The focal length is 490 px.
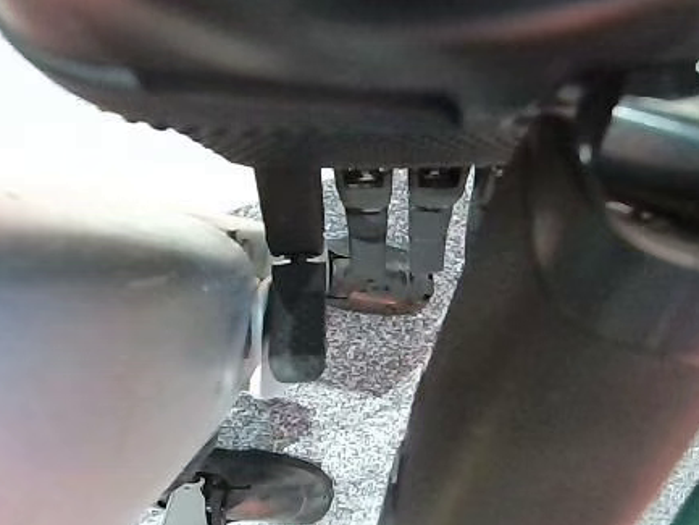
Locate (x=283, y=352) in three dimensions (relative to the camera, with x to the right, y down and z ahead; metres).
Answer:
(-0.019, 0.027, 0.146)

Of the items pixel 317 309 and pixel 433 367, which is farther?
pixel 317 309

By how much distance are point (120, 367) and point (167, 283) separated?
0.02 meters

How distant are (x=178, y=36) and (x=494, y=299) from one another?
0.153ft

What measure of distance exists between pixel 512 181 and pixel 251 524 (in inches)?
22.81

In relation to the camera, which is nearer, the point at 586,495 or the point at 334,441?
the point at 586,495

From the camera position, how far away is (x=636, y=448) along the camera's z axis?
6.1cm

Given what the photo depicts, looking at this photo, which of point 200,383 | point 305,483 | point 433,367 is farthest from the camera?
point 305,483

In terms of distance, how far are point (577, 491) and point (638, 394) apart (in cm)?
2.0

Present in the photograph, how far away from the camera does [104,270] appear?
79mm

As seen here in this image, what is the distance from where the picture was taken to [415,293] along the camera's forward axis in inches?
19.36

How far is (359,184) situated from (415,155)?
1.97 inches

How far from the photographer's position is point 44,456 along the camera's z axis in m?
0.07

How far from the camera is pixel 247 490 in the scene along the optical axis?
483 millimetres

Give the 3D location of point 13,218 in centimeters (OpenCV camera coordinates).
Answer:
(-4.2, -0.5, 6.5)

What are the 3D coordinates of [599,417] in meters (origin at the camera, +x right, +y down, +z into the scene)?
(0.032, 0.020, 0.060)

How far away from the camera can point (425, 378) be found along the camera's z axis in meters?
0.09

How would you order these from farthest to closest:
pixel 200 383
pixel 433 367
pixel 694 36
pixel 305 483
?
pixel 305 483 → pixel 200 383 → pixel 433 367 → pixel 694 36

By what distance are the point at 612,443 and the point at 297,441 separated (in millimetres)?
505

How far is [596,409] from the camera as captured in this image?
0.06 m

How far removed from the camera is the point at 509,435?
6.6 cm

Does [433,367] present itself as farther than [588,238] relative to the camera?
Yes

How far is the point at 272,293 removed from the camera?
0.14 m
